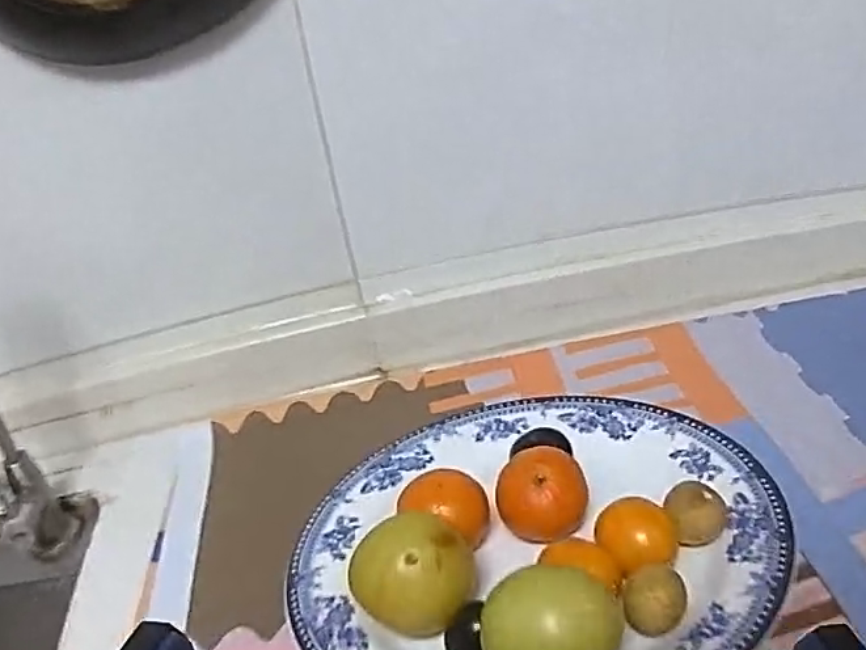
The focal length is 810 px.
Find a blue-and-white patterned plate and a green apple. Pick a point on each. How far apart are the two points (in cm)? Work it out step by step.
Blue-and-white patterned plate: at (629, 447), depth ≈ 39.3 cm
Green apple: at (410, 572), depth ≈ 29.2 cm
Gap across the image ≈ 10.6 cm
Depth gap = 39.3 - 29.2 = 10.1 cm
Distance = sqrt(gap across the image^2 + depth gap^2) = sqrt(10.6^2 + 10.1^2) = 14.6 cm
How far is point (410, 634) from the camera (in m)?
0.30
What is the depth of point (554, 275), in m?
0.50
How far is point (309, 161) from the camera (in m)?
0.45
